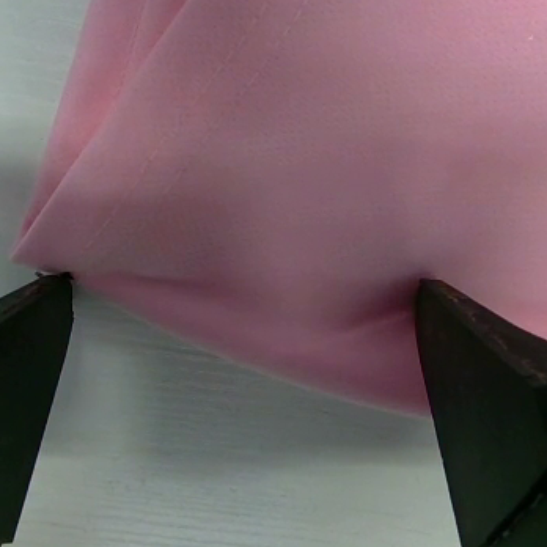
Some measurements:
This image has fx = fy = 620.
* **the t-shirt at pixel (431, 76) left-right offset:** Right: 4.1 cm.
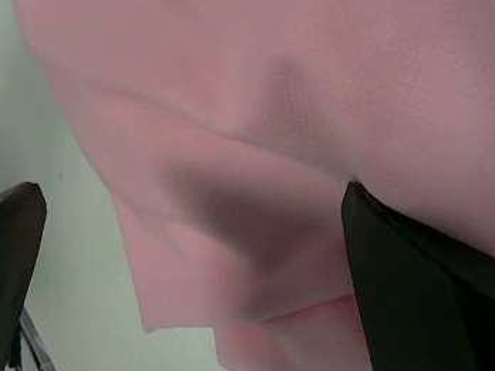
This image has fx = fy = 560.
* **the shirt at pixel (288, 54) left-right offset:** Right: 2.3 cm.
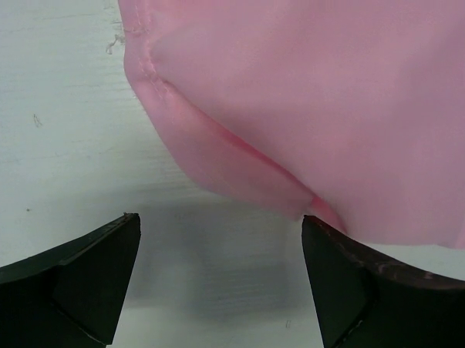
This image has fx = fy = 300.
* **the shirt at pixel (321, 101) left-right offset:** Right: 4.9 cm.
